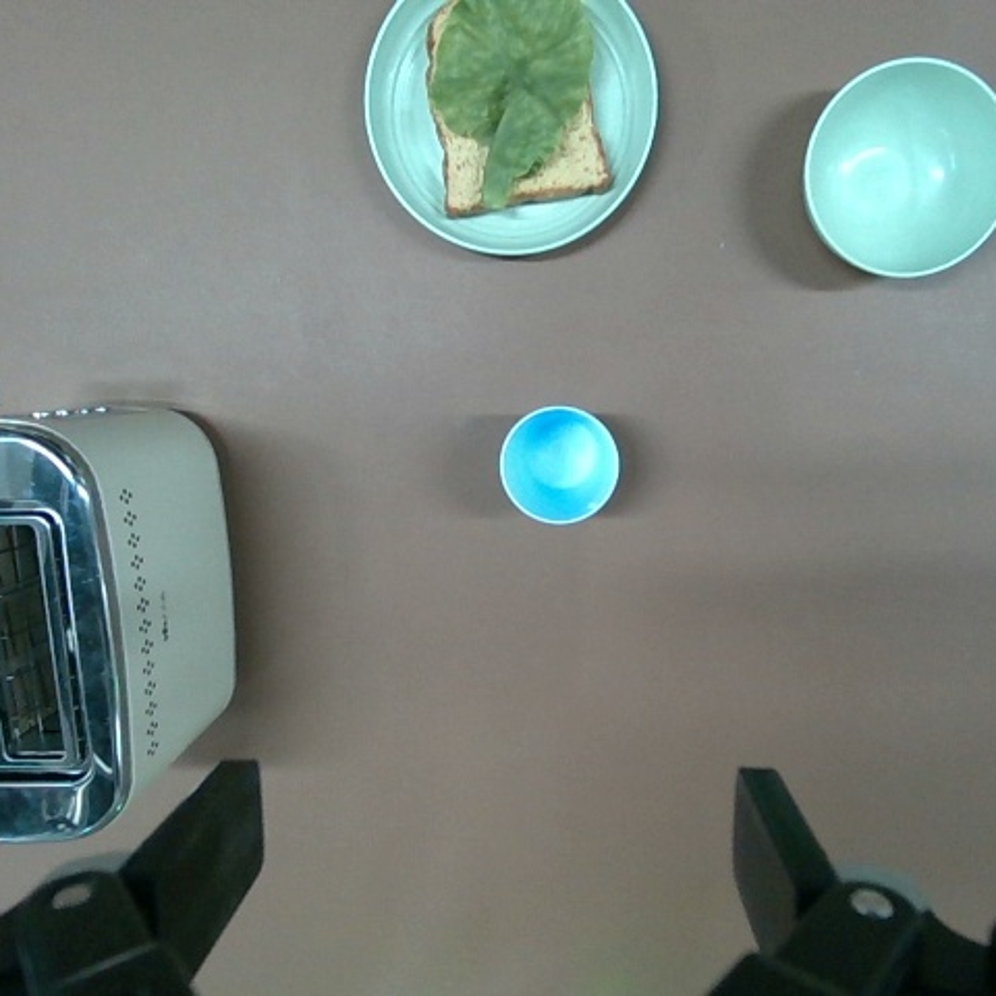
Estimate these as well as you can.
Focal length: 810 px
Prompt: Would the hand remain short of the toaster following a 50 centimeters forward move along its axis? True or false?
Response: False

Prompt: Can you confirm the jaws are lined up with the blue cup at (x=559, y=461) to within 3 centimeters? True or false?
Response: False

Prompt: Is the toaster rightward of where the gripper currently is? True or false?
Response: False

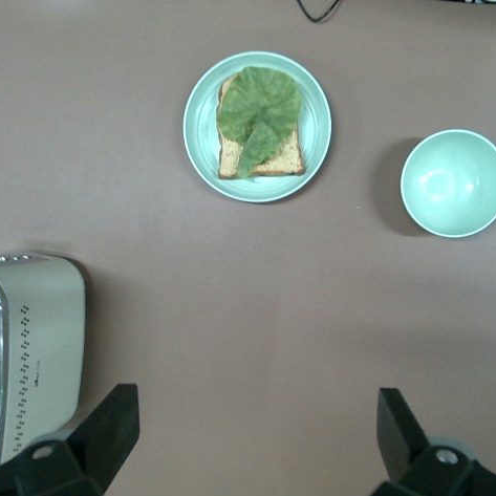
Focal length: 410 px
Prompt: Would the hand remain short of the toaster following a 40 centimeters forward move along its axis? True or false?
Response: False

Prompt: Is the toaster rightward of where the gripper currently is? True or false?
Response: False

